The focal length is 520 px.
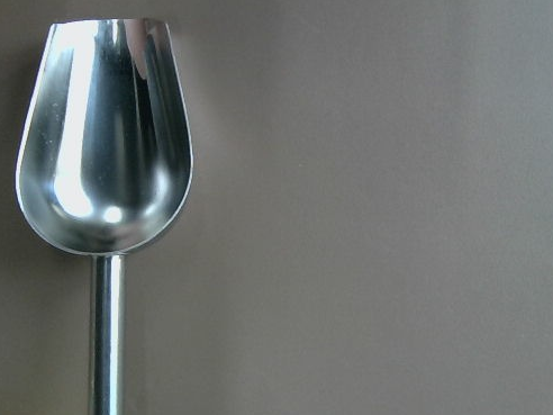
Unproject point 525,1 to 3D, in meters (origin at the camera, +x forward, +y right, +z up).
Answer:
(0.317, 0.153, 0.126)

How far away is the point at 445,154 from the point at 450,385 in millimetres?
143

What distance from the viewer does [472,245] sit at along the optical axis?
1.048 feet

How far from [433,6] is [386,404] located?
24.8 centimetres

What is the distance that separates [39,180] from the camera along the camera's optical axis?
295mm

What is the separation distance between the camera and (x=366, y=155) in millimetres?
321

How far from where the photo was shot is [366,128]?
321 millimetres

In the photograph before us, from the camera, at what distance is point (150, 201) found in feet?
1.003

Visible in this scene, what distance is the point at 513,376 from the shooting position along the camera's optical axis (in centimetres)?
31.9

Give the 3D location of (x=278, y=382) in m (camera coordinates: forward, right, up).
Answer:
(0.324, 0.001, -0.109)

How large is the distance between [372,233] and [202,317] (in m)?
0.118

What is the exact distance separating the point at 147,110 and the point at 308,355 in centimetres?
17.9

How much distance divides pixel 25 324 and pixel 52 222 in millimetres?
84

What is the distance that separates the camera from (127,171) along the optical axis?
0.308m

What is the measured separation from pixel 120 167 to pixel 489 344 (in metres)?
0.249

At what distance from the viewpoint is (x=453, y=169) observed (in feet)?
1.048

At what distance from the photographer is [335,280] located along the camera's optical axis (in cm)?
32.2

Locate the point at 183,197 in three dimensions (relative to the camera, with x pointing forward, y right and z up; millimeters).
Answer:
(283, -50, 5)
